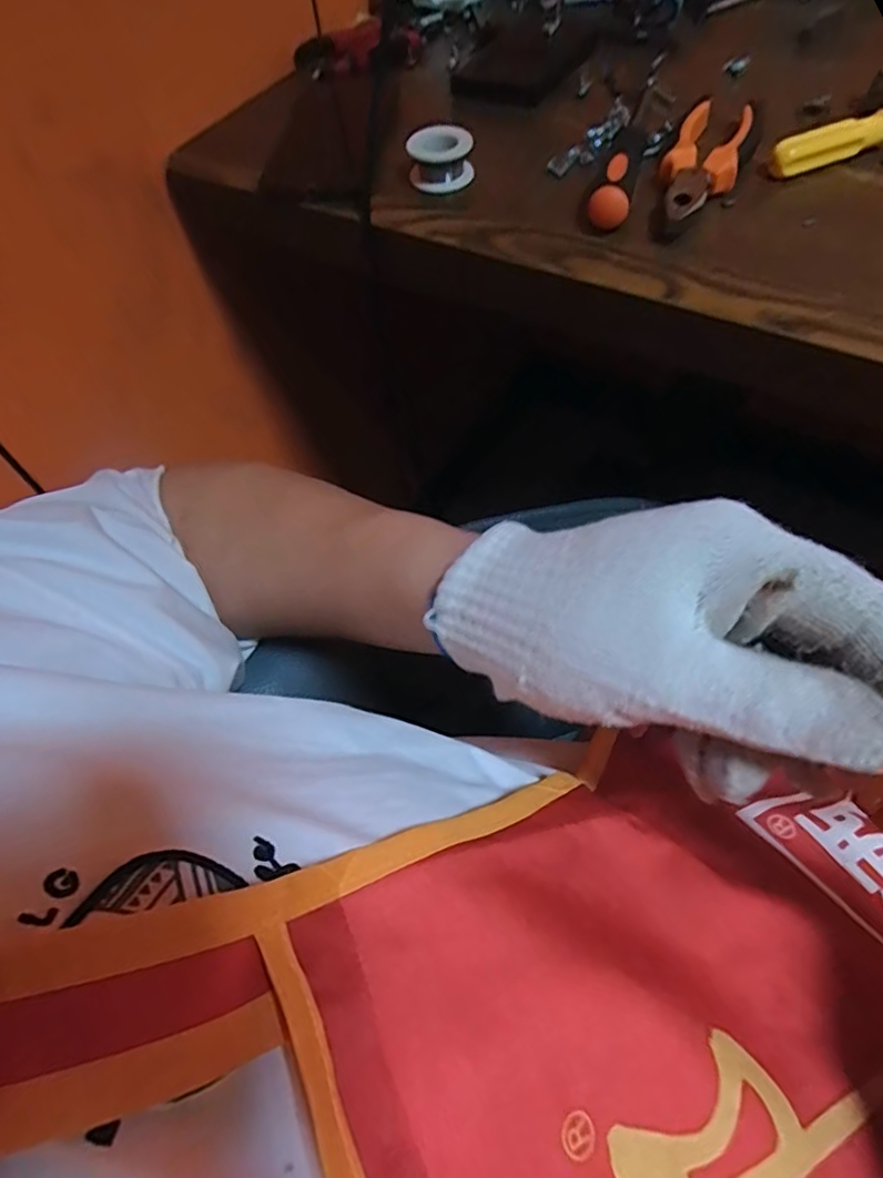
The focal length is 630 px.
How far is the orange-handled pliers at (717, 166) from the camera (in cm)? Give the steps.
Edges: (709, 98), (671, 223)
Actual size parallel to the image plane ≈ 8.0 cm
Size in the image = √((709 - 671)² + (223 - 98)²) = 131 px
Distance = focal length · actual size / size in the image = 630 · 8.0 / 131 = 38.5 cm
